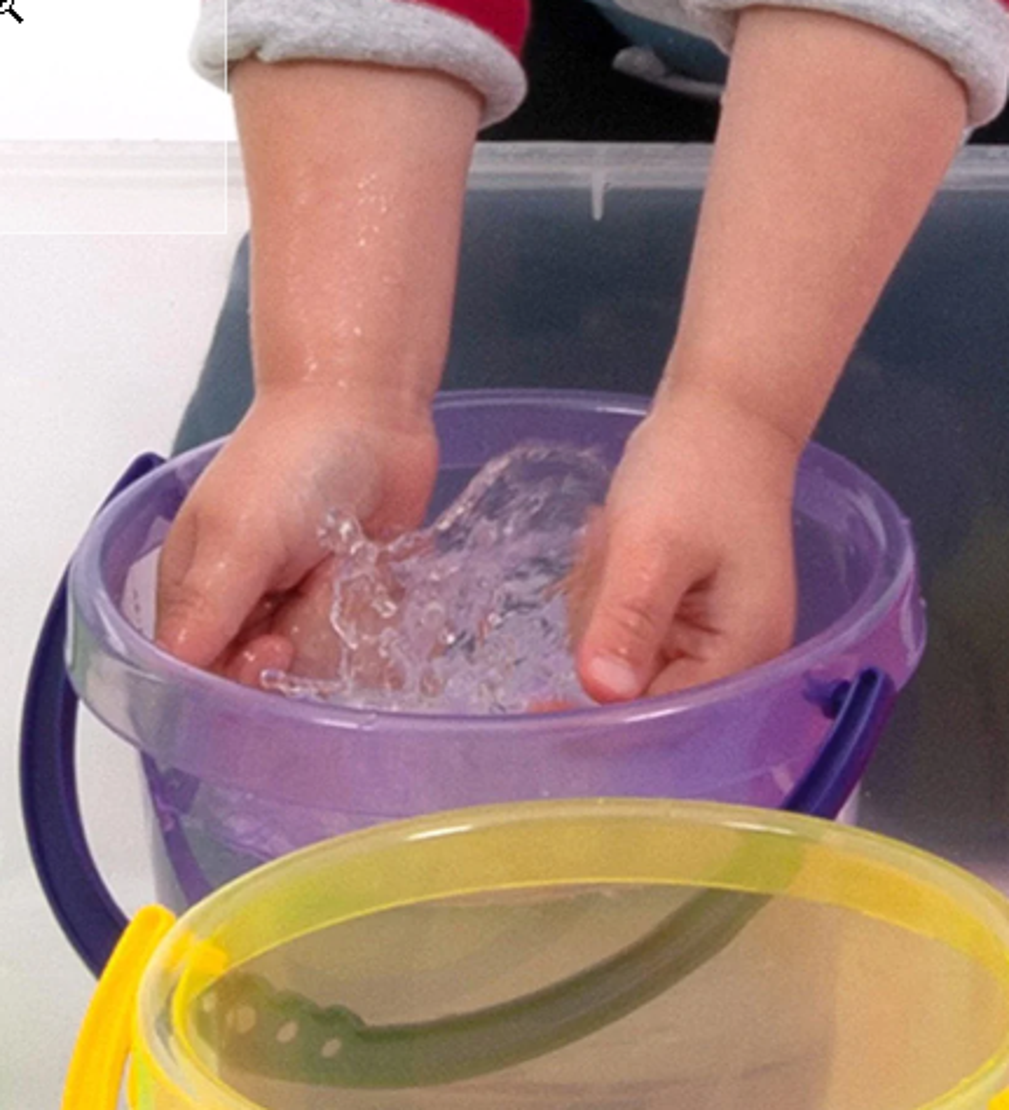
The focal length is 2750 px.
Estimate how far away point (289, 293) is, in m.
0.692
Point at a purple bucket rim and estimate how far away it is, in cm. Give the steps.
Location: (429, 720)
Opposite edges: (78, 614), (914, 579)
Apparent size = sqrt((914 - 78)**2 + (614 - 579)**2) = 837 px
Physical size ~ 18.4 cm
Depth = focal length * physical size / apparent size = 2750 * 18.4 / 837 = 60.5 cm
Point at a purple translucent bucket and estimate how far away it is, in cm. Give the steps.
Location: (448, 764)
Opposite edges: (97, 715), (918, 617)
Apparent size = sqrt((918 - 97)**2 + (715 - 617)**2) = 827 px
Physical size ~ 18.0 cm
Depth = focal length * physical size / apparent size = 2750 * 18.0 / 827 = 59.9 cm
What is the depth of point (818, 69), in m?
0.657
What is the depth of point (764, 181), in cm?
66.0
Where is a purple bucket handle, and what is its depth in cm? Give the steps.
Location: (64, 806)
Opposite edges: (22, 792), (879, 736)
Apparent size = sqrt((879 - 22)**2 + (792 - 736)**2) = 859 px
Physical size ~ 20.2 cm
Depth = focal length * physical size / apparent size = 2750 * 20.2 / 859 = 64.7 cm
